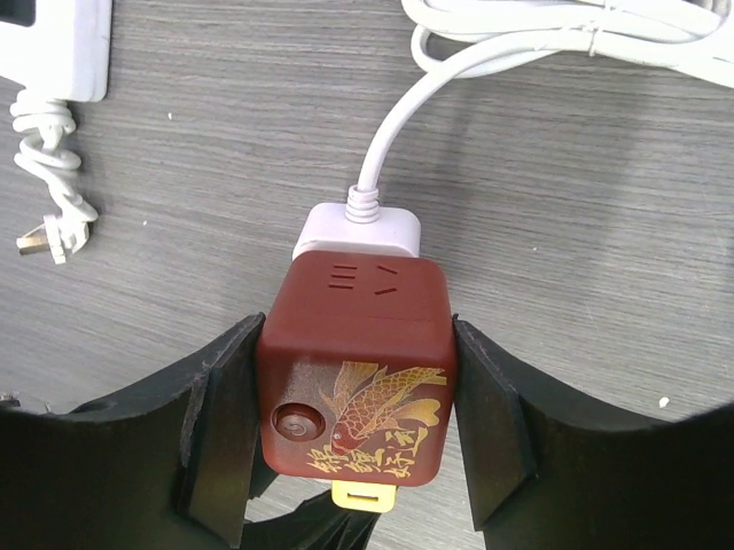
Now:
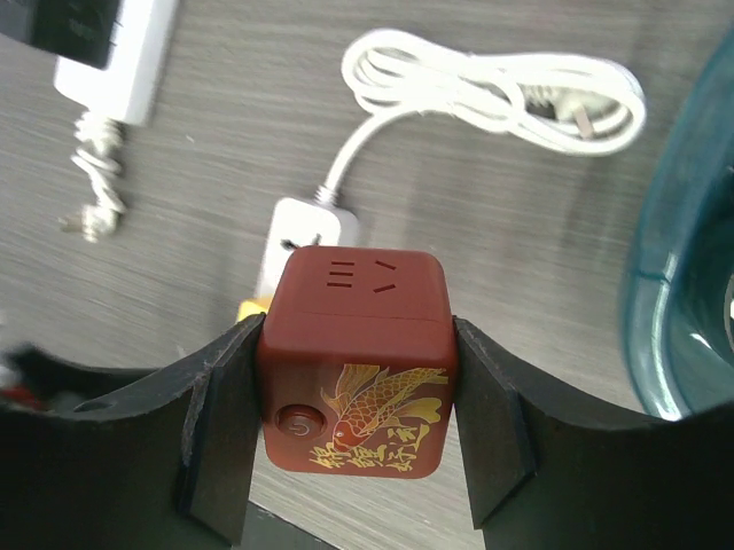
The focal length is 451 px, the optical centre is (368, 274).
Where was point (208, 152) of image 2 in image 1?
[197, 133]
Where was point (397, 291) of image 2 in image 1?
moved
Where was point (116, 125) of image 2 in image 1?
[64, 104]
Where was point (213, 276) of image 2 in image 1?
[228, 296]
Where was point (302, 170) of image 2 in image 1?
[334, 150]
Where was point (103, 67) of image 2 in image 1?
[29, 21]
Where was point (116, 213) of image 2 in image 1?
[87, 223]
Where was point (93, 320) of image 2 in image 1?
[84, 351]
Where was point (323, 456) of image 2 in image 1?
moved
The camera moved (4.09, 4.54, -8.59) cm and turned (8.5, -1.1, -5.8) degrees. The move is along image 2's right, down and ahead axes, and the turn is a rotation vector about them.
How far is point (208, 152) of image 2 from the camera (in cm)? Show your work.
Match in image 1: (197, 133)
Lens distortion: small
Without the rotation = (197, 133) rotated by (-8.5, 1.1, 5.8) degrees = (224, 189)
Shift in y = 189 - 152 = 37 px
Pixels from centre = 189 - 274 = -85 px
Depth = (focal length * move down - pixels from centre * move ahead) / shift = (451 * 4.54 - (-85) * (-8.59)) / 37 = (2047.54 - 730.15) / 37 = 1317.39 / 37 = 35.6 cm
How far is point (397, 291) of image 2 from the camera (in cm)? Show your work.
Match in image 1: it moved, so can't triangulate
Depth: about 14.1 cm
